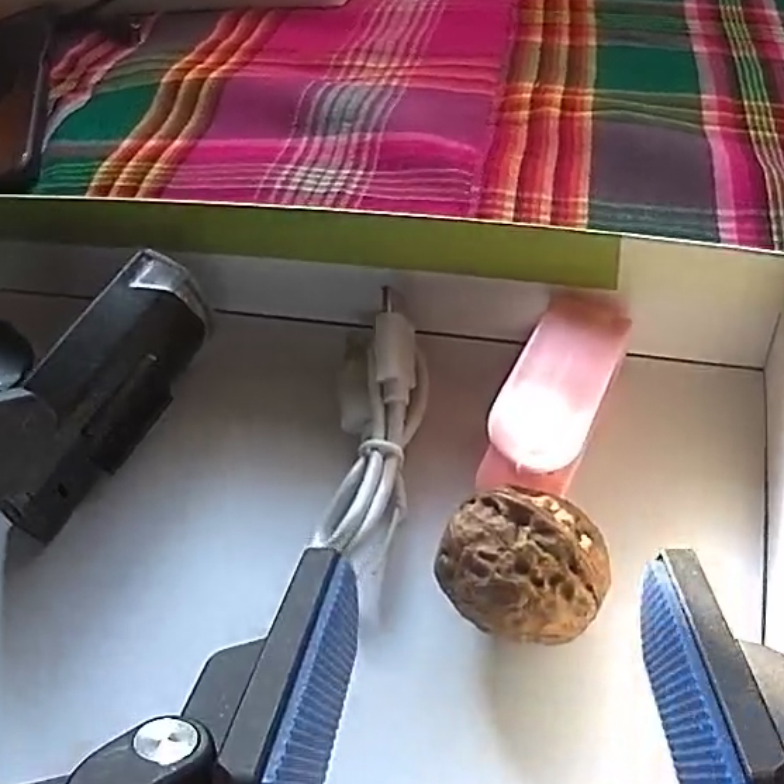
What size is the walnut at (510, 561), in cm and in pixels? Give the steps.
Actual span ≈ 2.9 cm
Edges: (439, 544), (607, 586)
Span in pixels = √((607 − 439)² + (586 − 544)²) = 173 px
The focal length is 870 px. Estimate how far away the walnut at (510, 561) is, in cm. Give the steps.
Distance = focal length × actual span / span in pixels = 870 × 2.9 / 173 = 14.6 cm
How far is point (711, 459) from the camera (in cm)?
17.7
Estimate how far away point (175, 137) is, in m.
0.276
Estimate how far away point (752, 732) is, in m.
0.079
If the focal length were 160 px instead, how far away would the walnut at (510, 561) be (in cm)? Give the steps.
Distance = focal length × actual span / span in pixels = 160 × 2.9 / 173 = 2.7 cm
